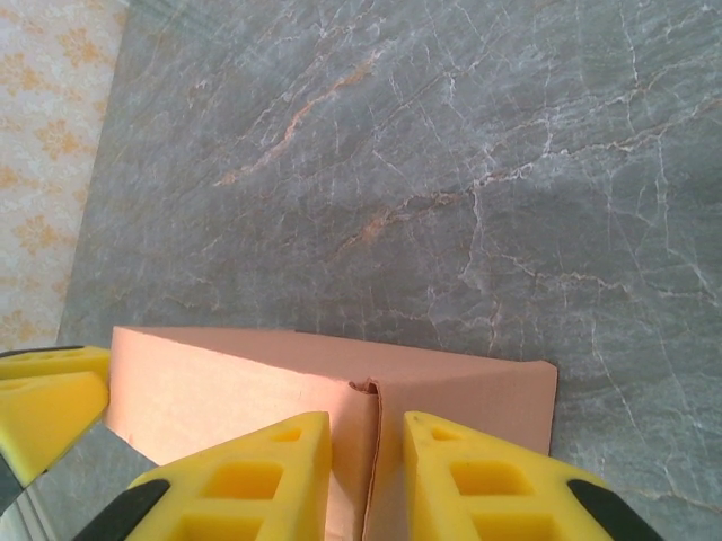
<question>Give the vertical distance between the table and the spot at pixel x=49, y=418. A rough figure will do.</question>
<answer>123 mm</answer>
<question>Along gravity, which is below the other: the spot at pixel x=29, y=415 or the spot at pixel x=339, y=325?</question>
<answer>The spot at pixel x=339, y=325</answer>
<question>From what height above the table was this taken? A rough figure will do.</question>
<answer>173 mm</answer>
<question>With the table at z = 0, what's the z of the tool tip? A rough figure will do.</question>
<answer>99 mm</answer>
